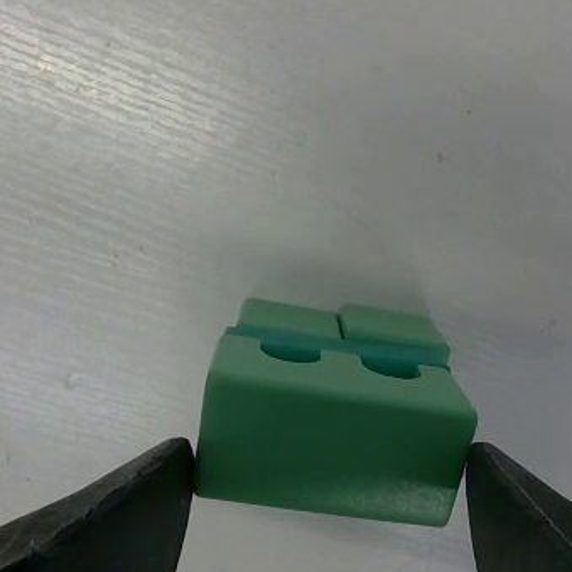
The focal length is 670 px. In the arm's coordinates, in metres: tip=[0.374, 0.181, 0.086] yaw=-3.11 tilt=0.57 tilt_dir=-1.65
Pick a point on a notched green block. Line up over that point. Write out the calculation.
Notched green block: at (324, 434)
Where the gripper would land: (326, 456)
Error right in the picture ~ -0.001 m
Error up in the picture ~ 0.007 m
Picture right, in the arm's axes = (cos(yaw), sin(yaw)) = (cos(-3.11), sin(-3.11)) = (-1.000, -0.032)
Picture up, in the arm's axes = (-sin(yaw), cos(yaw)) = (0.032, -1.000)
Move = error right * picture right + error up * picture up = -0.001 * (-1.000, -0.032) + 0.007 * (0.032, -1.000) = (0.001, -0.007) m
Target = tip + move = (0.374, 0.181) + (0.001, -0.007) = (0.375, 0.174) m
Length of the move = sqrt(0.001**2 + (-0.007)**2) = 0.007 m
Lined up before the move (within 0.02 m)? 0.007 < 0.02, so yes
